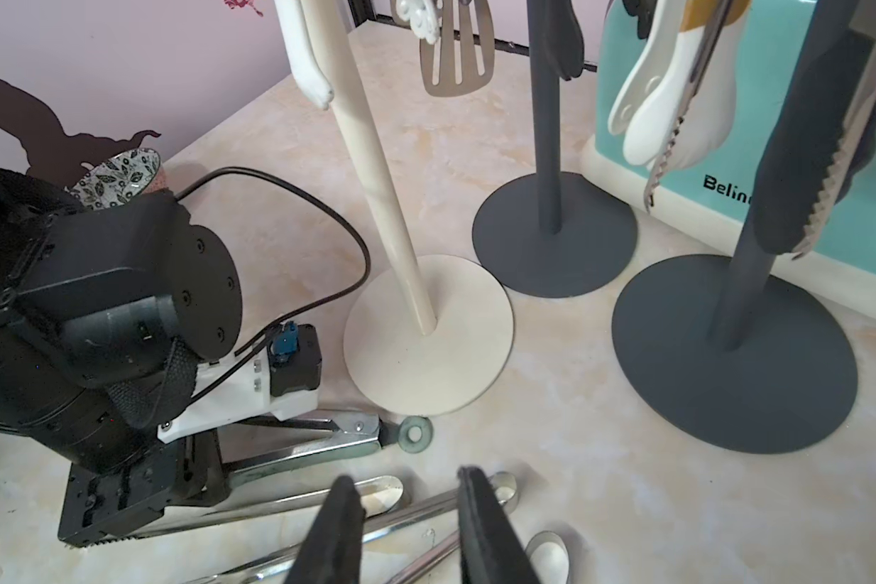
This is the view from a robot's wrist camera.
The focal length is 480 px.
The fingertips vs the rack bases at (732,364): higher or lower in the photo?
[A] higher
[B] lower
B
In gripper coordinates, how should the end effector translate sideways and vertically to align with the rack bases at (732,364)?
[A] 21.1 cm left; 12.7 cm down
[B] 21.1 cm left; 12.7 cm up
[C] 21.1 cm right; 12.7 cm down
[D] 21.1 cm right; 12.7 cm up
C
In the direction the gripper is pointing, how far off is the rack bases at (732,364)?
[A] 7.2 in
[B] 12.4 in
A
